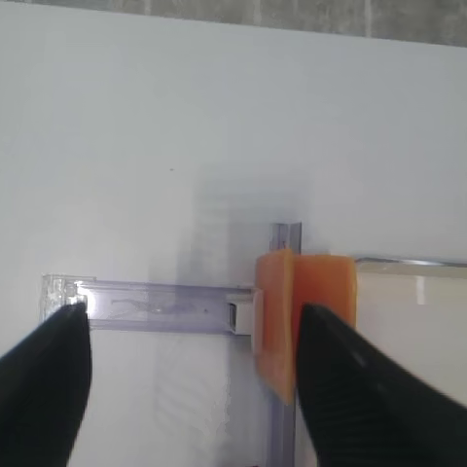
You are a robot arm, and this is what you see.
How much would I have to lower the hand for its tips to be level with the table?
roughly 23.0 centimeters
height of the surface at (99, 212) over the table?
roughly 0.0 centimeters
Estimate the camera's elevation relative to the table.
roughly 35.3 centimeters
